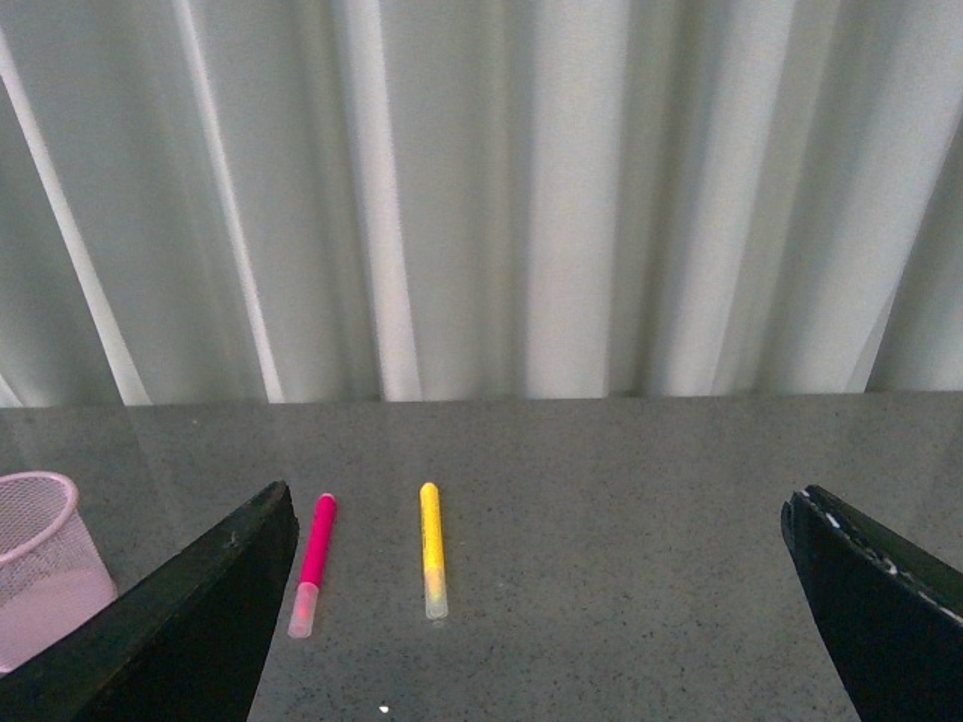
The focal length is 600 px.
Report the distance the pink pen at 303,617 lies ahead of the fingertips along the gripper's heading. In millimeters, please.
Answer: 194 mm
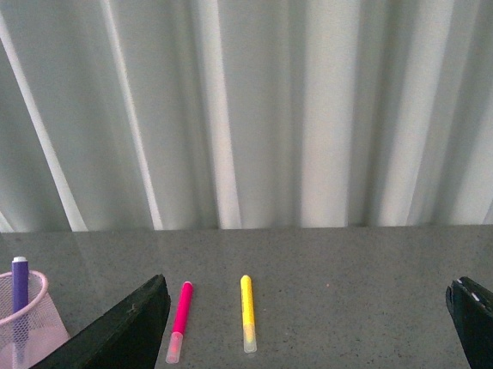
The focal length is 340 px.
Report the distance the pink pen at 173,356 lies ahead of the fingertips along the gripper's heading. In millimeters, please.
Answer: 187 mm
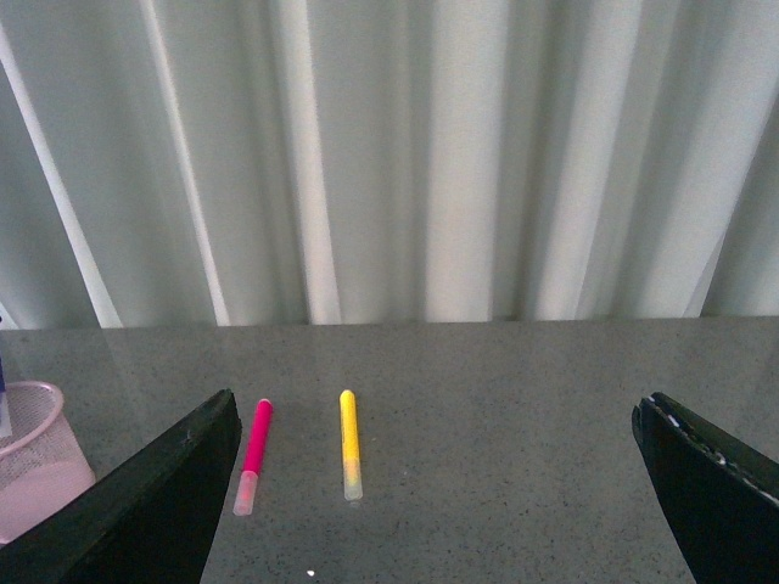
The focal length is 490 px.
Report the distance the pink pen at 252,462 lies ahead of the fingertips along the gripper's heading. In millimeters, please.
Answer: 231 mm
